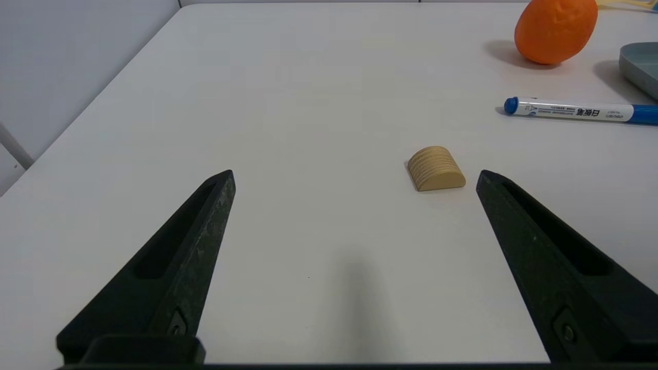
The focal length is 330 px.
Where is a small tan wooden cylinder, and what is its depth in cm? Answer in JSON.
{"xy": [433, 167], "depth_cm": 23.8}
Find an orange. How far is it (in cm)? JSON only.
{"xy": [556, 23], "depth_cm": 34.0}
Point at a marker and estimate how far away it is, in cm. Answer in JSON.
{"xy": [631, 113], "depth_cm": 29.4}
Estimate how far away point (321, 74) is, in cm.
37.4
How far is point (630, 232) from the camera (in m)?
0.216
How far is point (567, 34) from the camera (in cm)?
34.2
